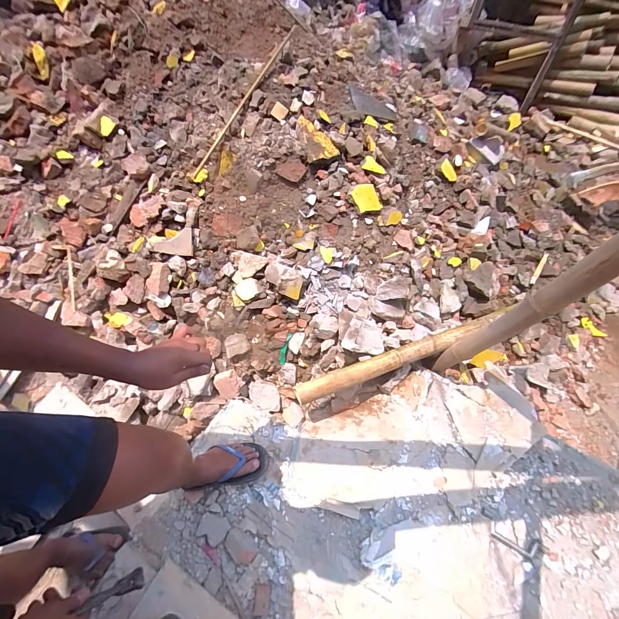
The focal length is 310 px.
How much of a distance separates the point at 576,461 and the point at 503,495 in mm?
256

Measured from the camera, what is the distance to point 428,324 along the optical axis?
3.633 feet

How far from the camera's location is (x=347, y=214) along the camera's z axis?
1.132 metres

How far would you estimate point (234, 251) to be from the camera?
3.578ft

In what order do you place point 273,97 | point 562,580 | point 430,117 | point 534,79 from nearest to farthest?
point 562,580
point 273,97
point 430,117
point 534,79

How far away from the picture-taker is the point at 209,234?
1117 millimetres

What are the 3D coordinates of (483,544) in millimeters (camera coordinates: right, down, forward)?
(463, 627, 821)

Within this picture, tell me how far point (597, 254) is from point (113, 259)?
1.314m

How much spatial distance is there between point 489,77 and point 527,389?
1.714m

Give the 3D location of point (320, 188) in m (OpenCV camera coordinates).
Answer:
(0.040, -0.440, 1.122)

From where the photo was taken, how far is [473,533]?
2.723ft

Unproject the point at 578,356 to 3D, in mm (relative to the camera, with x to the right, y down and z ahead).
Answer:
(1084, 191, 1244)

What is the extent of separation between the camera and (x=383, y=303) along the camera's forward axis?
3.566 ft

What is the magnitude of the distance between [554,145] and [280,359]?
1.891m

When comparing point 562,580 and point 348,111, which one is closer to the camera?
point 562,580

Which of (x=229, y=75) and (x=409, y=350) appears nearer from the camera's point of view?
(x=409, y=350)

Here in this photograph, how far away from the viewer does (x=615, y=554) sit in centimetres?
80.6

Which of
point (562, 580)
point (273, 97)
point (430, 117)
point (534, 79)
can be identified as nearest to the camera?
point (562, 580)

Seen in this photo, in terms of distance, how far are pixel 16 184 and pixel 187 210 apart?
0.699 m

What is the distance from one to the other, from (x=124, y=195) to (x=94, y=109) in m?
0.355

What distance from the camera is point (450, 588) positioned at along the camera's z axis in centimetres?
76.1

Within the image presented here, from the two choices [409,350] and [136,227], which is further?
[136,227]

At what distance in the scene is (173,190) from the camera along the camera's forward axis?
1141 millimetres
